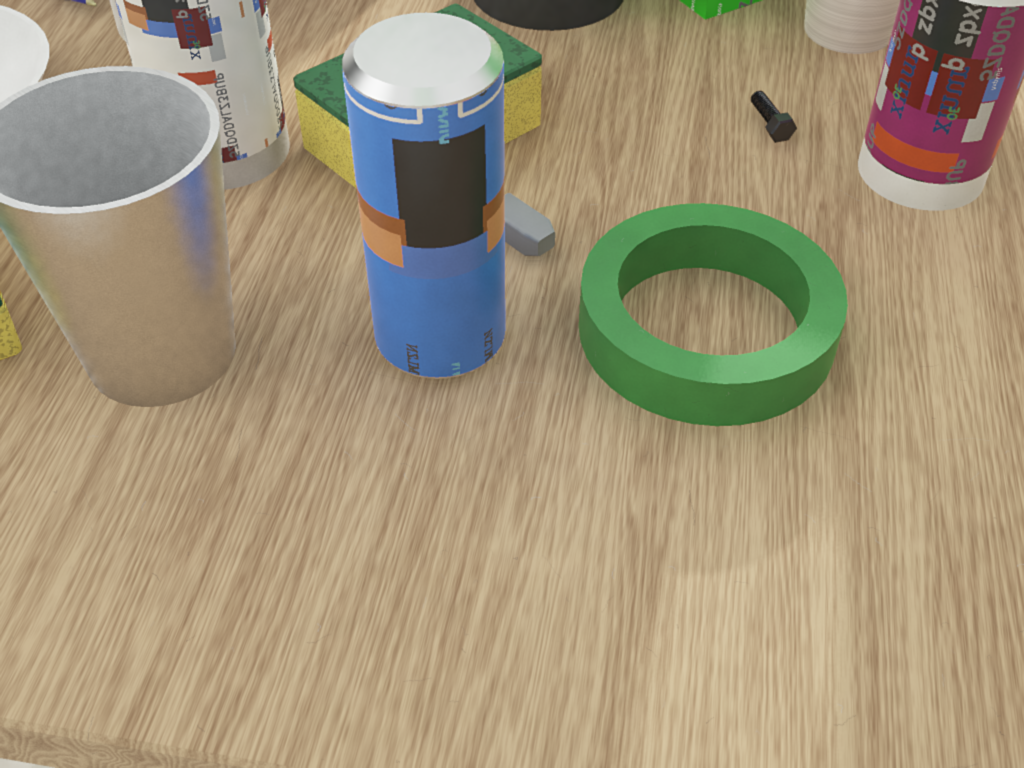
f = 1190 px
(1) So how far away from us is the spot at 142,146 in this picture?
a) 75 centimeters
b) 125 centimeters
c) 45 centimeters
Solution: c
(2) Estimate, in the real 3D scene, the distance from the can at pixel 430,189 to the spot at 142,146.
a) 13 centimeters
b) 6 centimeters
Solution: a
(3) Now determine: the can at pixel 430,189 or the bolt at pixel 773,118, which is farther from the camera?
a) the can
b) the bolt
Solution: b
